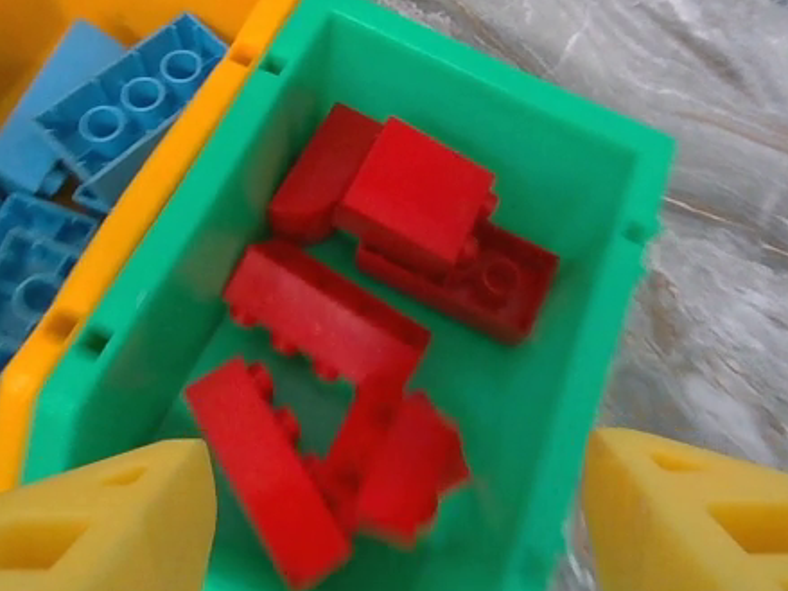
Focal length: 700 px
fingertips to the small red lego near (318, 317) along approach axis ... 0.112 m
the small red lego near (318, 317) L/R ... left
